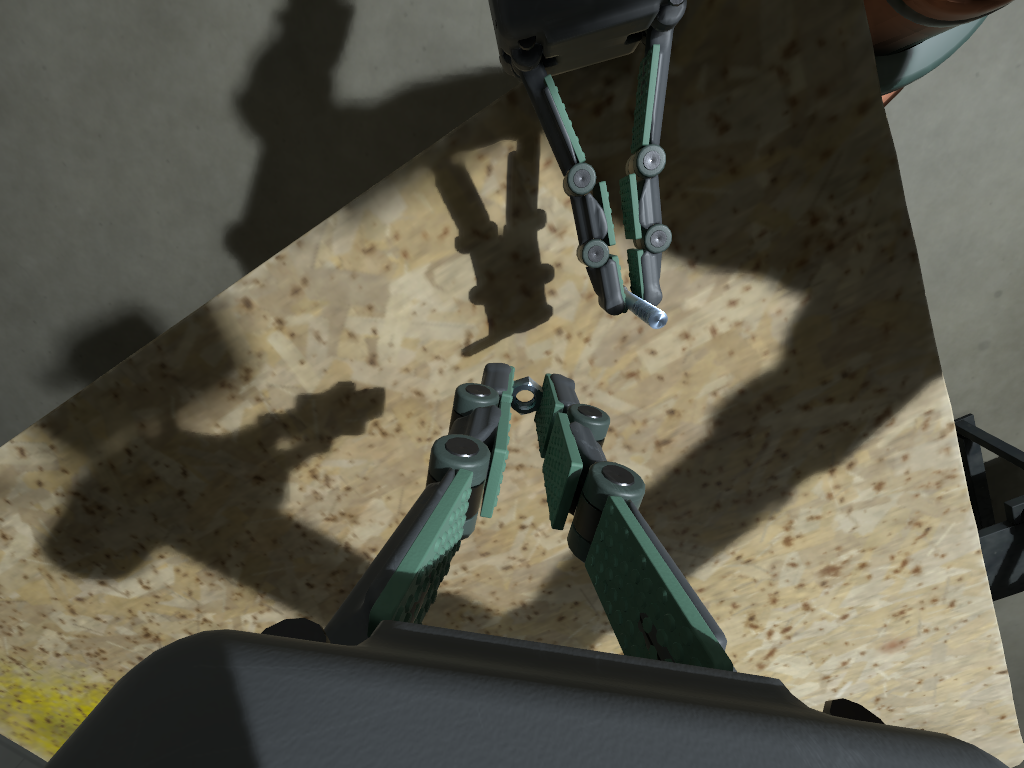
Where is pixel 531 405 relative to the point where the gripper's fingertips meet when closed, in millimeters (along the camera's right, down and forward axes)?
(3, -2, 14)

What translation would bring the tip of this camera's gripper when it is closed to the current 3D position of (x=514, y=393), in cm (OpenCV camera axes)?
(-0.5, -0.8, 1.0)

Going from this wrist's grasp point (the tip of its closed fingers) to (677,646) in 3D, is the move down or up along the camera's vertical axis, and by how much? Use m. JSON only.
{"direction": "down", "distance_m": 0.036}

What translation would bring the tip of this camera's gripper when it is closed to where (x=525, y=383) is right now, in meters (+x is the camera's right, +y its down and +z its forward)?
(0.000, -0.012, 0.009)

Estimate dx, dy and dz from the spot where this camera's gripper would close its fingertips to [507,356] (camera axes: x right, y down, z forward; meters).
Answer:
(-0.010, -0.036, 0.195)

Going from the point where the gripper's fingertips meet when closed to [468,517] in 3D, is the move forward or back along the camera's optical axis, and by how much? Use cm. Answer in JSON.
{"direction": "back", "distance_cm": 5.8}

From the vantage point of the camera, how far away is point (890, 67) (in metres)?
0.539

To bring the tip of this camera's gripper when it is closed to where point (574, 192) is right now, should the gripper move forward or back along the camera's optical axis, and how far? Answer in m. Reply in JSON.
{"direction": "forward", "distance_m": 0.056}

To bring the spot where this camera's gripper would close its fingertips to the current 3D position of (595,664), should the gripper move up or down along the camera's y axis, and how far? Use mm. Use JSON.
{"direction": "down", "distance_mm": 22}

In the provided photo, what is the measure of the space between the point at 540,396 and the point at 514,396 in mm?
11

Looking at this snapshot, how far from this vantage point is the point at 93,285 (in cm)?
124.9

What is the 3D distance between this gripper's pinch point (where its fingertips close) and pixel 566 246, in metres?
0.205

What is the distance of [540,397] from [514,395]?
0.011 metres

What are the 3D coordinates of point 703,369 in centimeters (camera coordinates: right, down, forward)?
(17.0, -1.3, 36.7)

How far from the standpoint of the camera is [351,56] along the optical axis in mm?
1032

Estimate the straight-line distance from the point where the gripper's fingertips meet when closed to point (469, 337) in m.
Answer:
0.200

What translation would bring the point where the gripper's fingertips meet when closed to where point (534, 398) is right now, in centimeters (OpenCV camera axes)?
(0.4, -0.5, 1.5)

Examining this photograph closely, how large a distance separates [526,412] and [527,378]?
0.050 ft

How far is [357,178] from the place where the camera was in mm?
1134

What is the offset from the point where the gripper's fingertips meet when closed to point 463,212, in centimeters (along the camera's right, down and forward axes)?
(-4.3, -14.5, 15.2)
